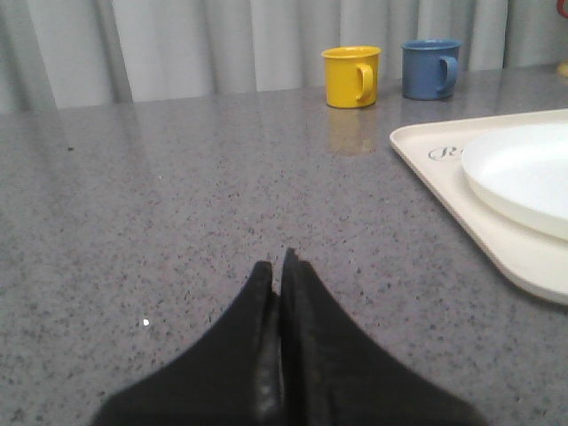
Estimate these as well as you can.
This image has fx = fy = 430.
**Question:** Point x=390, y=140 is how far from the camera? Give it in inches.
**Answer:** About 16.2 in.

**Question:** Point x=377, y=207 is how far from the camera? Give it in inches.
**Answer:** About 12.7 in.

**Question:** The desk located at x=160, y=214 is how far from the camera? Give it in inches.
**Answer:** About 13.4 in.

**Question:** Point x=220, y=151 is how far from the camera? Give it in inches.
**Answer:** About 18.1 in.

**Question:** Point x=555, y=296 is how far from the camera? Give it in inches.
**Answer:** About 8.2 in.

